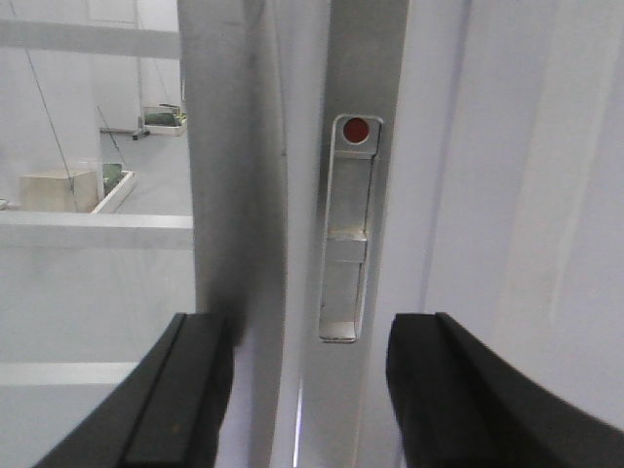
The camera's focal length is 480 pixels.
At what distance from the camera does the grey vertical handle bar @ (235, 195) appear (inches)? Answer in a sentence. Along the camera's viewing axis, the grey vertical handle bar @ (235, 195) is 6.0 inches out.
